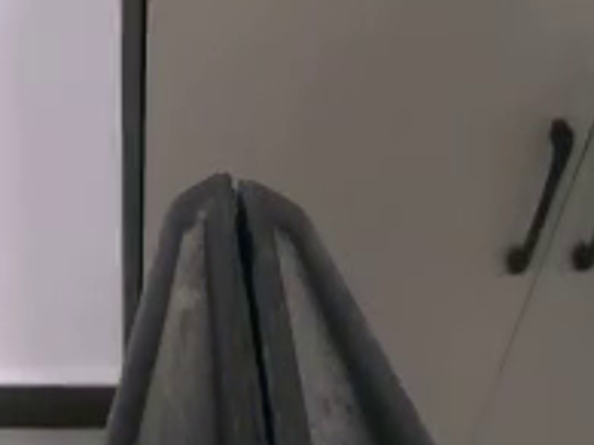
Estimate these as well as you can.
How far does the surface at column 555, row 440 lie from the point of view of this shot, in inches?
about 24.5 in

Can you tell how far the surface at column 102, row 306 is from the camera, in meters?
about 0.849 m

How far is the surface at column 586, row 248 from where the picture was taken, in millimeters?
about 497 mm

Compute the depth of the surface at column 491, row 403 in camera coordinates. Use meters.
about 0.584 m

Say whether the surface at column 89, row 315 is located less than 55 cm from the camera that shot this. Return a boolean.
false

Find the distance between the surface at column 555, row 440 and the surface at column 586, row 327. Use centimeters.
about 11.0 cm

